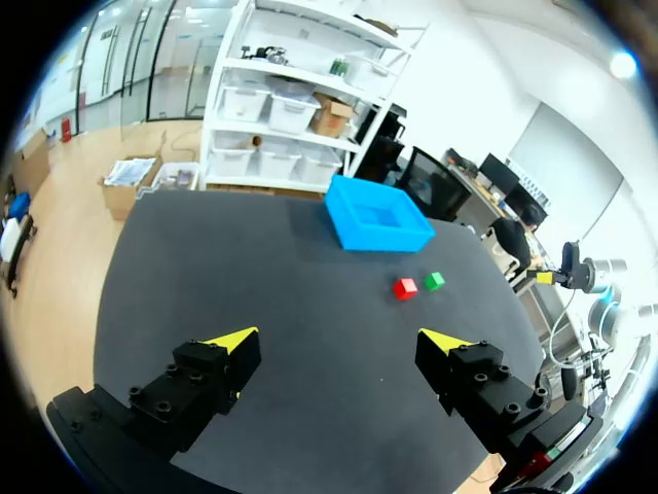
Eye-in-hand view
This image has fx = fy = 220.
Looking at this photo, what's the depth of the point at column 401, row 209?
57 centimeters
Where along the depth axis is the point at column 488, row 322, counting from the camera?
47 centimeters
how far is it the point at column 401, row 209 to the point at column 248, row 133
123 centimeters
Say how far the point at column 488, row 322 is from the point at column 295, row 177.
156 centimeters
